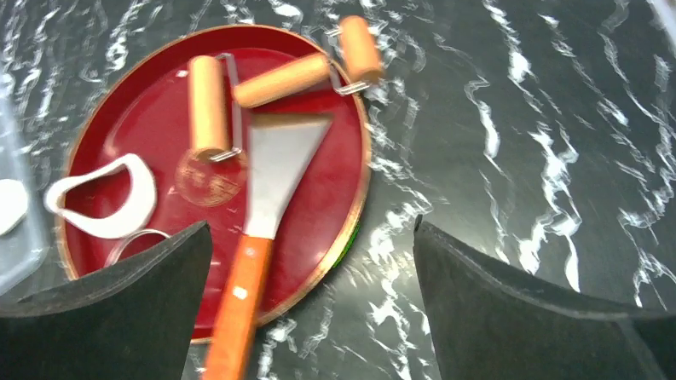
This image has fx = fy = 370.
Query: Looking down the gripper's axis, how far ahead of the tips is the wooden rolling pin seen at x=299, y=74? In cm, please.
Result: 19.2 cm.
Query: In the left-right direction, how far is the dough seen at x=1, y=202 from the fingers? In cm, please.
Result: 34.0 cm to the left.
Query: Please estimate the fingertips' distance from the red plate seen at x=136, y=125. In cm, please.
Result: 30.4 cm.
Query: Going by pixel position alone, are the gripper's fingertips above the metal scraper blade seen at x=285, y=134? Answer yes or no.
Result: No.
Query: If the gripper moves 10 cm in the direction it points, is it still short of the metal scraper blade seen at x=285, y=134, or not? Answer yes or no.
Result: Yes.
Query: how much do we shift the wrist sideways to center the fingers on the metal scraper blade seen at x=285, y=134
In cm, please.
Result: 1.9 cm to the left.
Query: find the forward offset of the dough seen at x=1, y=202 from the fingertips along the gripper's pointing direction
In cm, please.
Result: 16.6 cm.
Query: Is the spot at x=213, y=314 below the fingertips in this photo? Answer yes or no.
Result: Yes.
